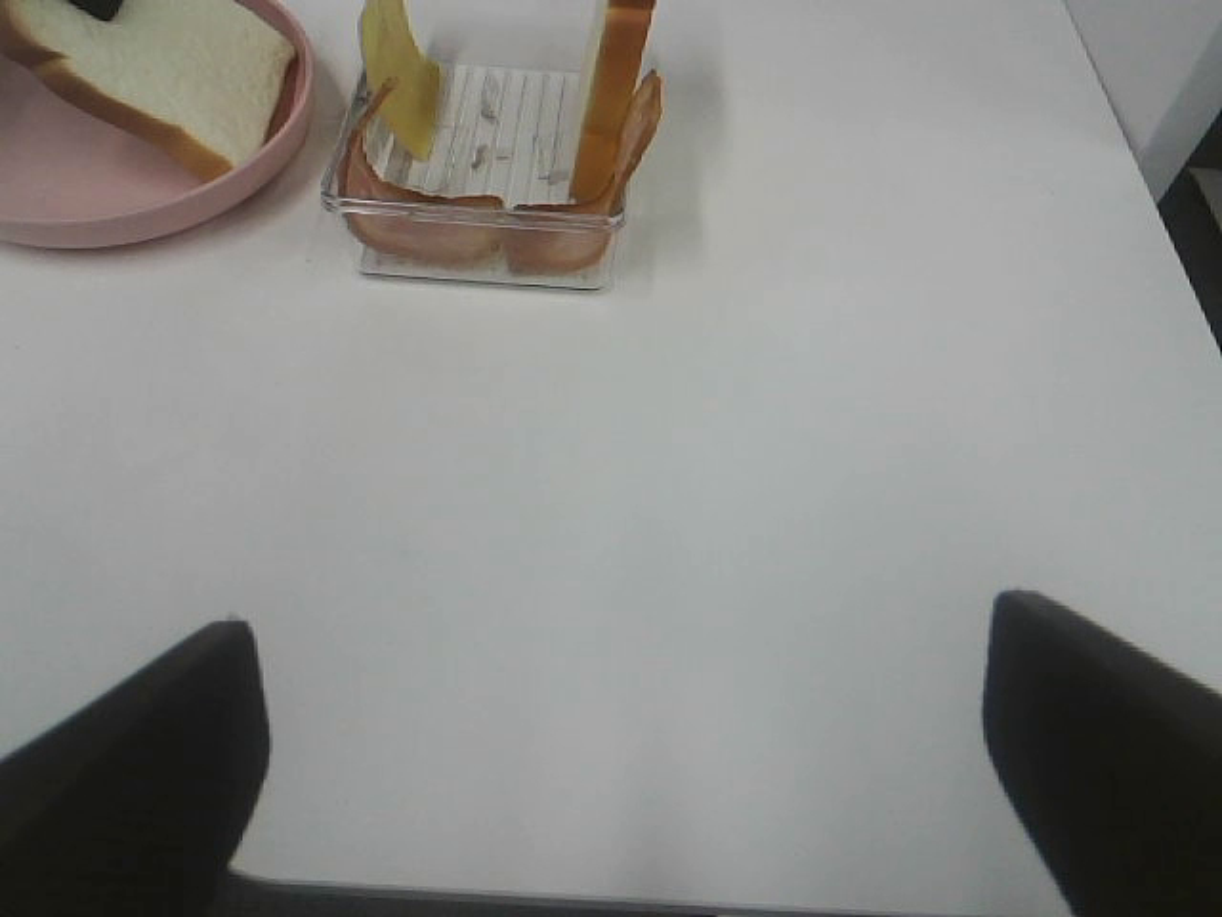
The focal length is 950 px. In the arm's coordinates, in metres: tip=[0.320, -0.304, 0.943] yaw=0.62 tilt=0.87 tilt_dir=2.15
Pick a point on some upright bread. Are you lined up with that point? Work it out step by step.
Upright bread: at (615, 67)
Where the gripper would land, going straight down: (561, 845)
Gap right in the picture: about 0.018 m
Gap up in the picture: about 0.307 m
Picture right, in the arm's axes = (cos(yaw), sin(yaw)) = (cos(0.62), sin(0.62)) = (0.814, 0.581)
Picture up, in the arm's axes = (-sin(yaw), cos(yaw)) = (-0.581, 0.814)
Move = gap right * picture right + gap up * picture up = 0.018 * (0.814, 0.581) + 0.307 * (-0.581, 0.814) = (-0.164, 0.260) m
Goal = tip + move = (0.320, -0.304) + (-0.164, 0.260) = (0.156, -0.044) m
Length of the move = sqrt((-0.164)^2 + 0.260^2) = 0.307 m
Lined up (within 0.02 m)? 0.307 >= 0.02, so no
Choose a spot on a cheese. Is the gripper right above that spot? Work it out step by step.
Cheese: at (401, 85)
Where the gripper would land, going straight down: (561, 845)
Gap right in the picture: about -0.086 m
Gap up in the picture: about 0.356 m
Picture right, in the arm's axes = (cos(yaw), sin(yaw)) = (cos(0.62), sin(0.62)) = (0.814, 0.581)
Picture up, in the arm's axes = (-sin(yaw), cos(yaw)) = (-0.581, 0.814)
Move = gap right * picture right + gap up * picture up = -0.086 * (0.814, 0.581) + 0.356 * (-0.581, 0.814) = (-0.277, 0.240) m
Goal = tip + move = (0.320, -0.304) + (-0.277, 0.240) = (0.043, -0.064) m
Length of the move = sqrt((-0.277)^2 + 0.240^2) = 0.367 m
Lined up (within 0.02 m)? 0.367 >= 0.02, so no
